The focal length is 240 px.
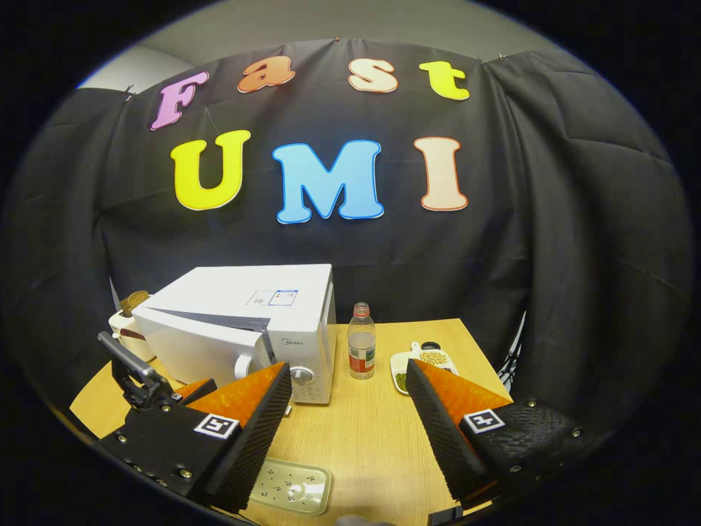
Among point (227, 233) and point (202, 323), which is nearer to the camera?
point (202, 323)

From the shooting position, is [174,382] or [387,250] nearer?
[174,382]

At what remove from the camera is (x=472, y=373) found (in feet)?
1.51

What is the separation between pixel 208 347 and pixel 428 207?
73.2 cm

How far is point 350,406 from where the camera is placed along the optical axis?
0.41 m

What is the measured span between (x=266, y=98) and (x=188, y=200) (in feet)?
1.66

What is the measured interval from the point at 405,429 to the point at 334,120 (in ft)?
3.18

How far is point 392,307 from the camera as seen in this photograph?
80.1 cm

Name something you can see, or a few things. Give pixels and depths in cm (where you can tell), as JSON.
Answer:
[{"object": "pale rectangular food tray", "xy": [291, 486]}, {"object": "microwave", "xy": [240, 321], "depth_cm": 34.9}, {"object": "clear bottle", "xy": [361, 350]}]

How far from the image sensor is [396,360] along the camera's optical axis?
531 millimetres

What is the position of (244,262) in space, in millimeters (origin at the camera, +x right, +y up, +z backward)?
(-366, 3, -754)

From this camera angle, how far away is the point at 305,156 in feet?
2.20

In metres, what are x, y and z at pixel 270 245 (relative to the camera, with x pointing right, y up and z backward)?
(-0.265, 0.066, -0.743)

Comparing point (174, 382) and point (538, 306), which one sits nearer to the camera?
point (174, 382)

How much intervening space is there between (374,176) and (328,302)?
1.575ft

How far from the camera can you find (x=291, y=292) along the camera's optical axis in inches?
17.31

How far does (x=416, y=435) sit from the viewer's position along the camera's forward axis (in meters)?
0.32

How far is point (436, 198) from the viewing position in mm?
710
